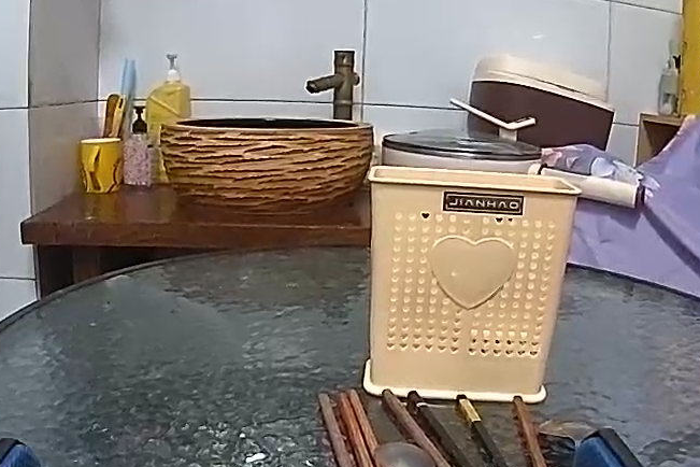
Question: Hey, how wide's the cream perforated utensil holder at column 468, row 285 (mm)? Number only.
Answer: 130

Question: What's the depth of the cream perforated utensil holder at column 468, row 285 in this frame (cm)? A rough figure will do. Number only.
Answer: 43

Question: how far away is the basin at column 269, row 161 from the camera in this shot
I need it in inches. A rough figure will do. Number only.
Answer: 41

